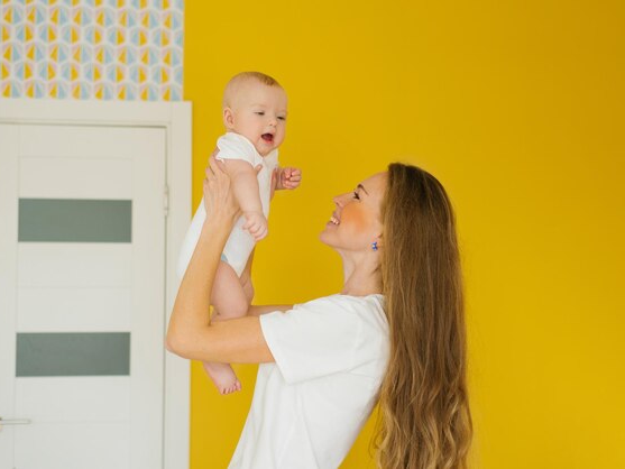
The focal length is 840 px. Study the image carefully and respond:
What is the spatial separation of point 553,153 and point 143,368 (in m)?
1.76

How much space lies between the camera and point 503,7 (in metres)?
3.25

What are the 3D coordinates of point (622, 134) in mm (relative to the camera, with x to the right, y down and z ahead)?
(1212, -393, 3289)

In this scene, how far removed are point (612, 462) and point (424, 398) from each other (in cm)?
178

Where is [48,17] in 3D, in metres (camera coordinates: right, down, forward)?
(-0.98, -0.81, 3.09)

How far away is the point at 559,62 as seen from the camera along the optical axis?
3.27 metres

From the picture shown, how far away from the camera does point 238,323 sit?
1697mm

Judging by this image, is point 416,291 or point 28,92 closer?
point 416,291

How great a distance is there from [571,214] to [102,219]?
1.78 metres

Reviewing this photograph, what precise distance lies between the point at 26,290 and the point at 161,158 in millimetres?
687

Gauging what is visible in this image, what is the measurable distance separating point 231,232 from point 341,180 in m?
1.27

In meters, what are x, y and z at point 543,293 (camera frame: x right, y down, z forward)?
(0.88, 0.22, 3.20)

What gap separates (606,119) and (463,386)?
1820mm

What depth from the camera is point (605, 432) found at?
320 cm

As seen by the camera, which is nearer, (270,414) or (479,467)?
(270,414)

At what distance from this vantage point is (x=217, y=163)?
6.13 feet

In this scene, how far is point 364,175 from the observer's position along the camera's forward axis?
3127 millimetres

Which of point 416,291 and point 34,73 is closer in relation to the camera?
point 416,291

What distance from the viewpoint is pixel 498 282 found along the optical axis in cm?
318

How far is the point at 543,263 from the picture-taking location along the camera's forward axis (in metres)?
3.21

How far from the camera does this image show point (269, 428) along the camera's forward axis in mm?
1728
